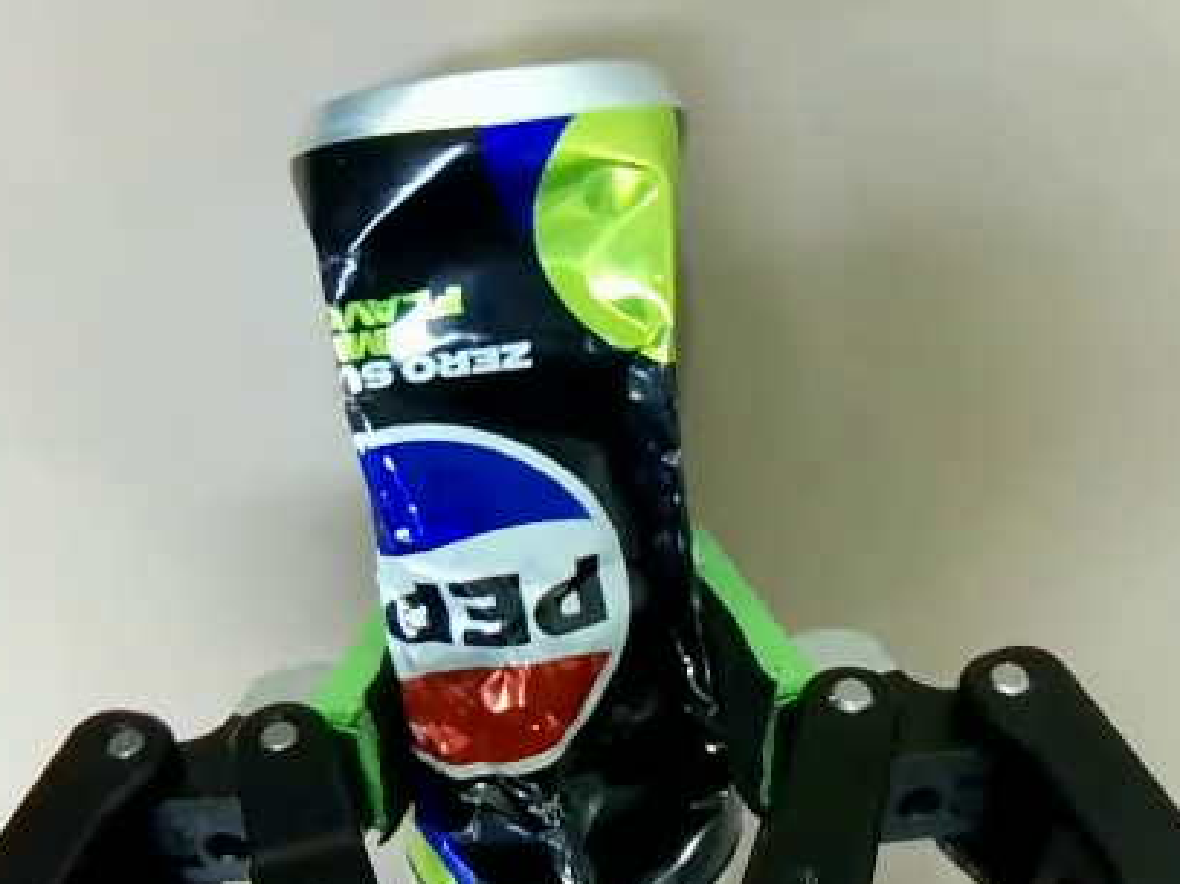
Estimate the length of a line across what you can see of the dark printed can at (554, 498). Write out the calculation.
Physical size ≈ 3.6 cm
Edge pixels: (376, 513), (682, 488)
Apparent size = √((682 − 376)² + (513 − 488)²) = 307 px
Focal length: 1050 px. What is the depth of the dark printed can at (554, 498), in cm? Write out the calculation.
Depth = focal length × physical size / apparent size = 1050 × 3.6 / 307 = 12.3 cm
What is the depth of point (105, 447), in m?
0.180
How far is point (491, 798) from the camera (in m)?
0.121
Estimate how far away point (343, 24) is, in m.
0.158
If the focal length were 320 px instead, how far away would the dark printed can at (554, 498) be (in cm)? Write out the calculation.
Depth = focal length × physical size / apparent size = 320 × 3.6 / 307 = 3.8 cm
